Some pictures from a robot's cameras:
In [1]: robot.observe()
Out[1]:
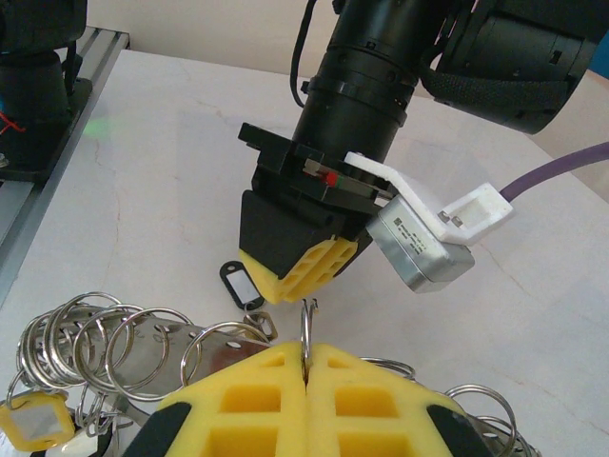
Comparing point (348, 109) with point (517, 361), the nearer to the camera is point (348, 109).
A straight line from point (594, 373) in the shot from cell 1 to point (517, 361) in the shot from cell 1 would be 0.069 meters long.
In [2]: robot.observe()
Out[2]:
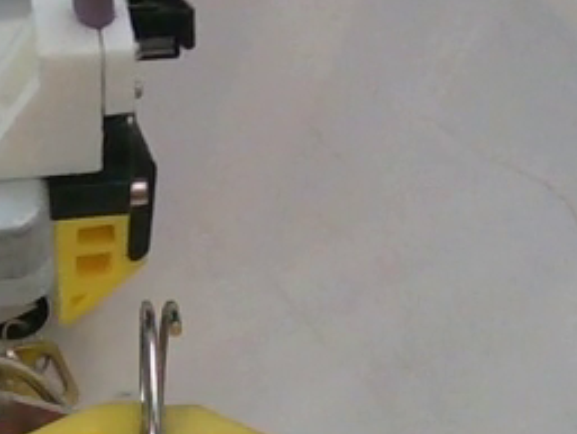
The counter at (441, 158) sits 0.415 meters from the camera.
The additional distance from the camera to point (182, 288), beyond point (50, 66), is 0.163 meters.
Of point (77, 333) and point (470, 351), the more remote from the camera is point (470, 351).
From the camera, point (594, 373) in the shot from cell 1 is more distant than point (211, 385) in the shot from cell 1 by 0.229 meters.
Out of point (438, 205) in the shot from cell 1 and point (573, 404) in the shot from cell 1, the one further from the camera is point (573, 404) in the shot from cell 1.
